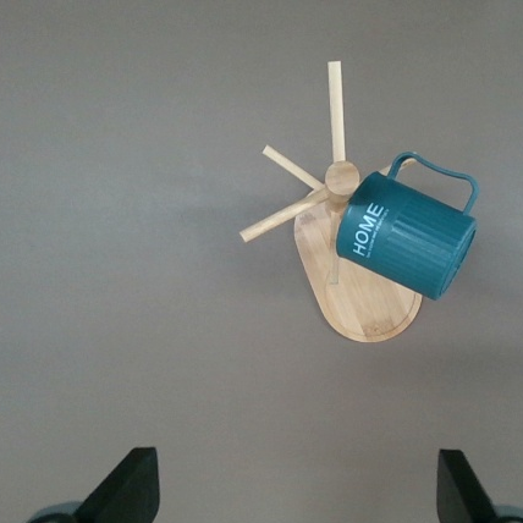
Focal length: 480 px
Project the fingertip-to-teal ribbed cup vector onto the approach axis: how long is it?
21.9 cm.
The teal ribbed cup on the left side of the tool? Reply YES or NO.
NO.
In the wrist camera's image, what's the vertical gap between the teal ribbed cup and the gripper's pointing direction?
Up: 9.3 cm.
